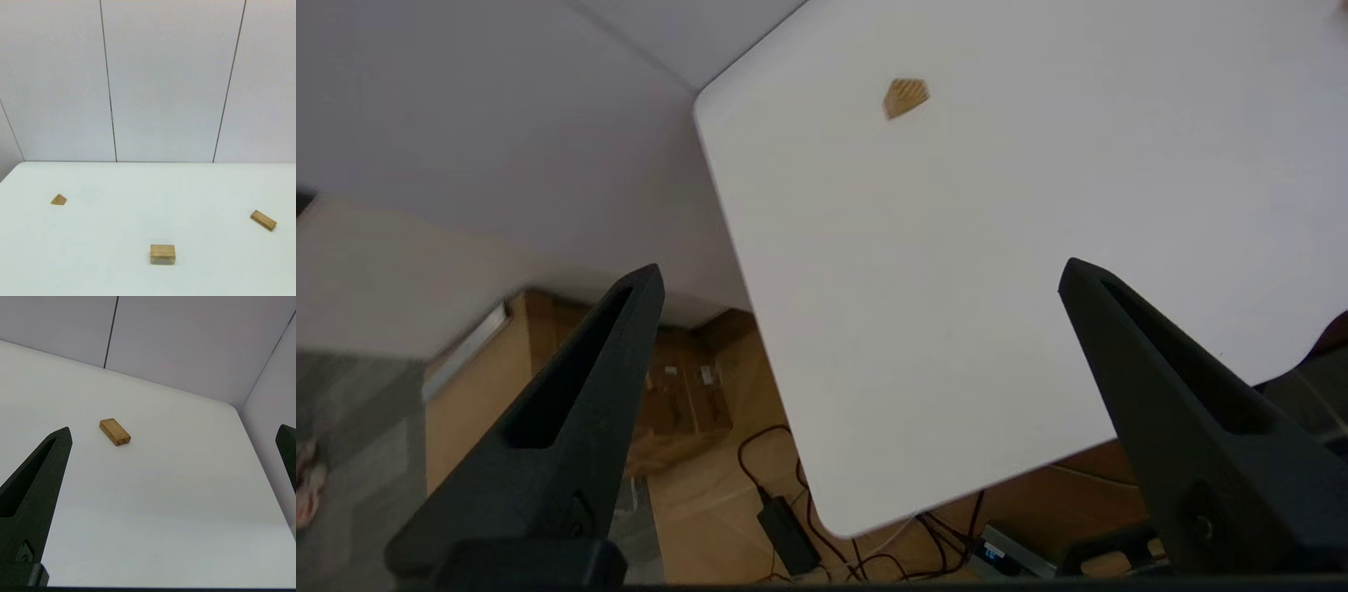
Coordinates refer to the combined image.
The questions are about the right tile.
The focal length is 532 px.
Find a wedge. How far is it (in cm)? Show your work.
Position in the image: (904, 99)
Opposite edges: (882, 104), (926, 84)
Span in the image = √((926 - 882)² + (104 - 84)²) = 48 px
Physical span ≈ 4.9 cm
Depth = focal length · physical span / span in the image = 532 · 4.9 / 48 = 54.3 cm
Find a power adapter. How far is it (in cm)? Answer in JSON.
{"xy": [787, 526], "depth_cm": 134.3}
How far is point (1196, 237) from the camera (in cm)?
40.8
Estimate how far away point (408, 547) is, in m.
0.060
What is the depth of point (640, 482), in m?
1.653
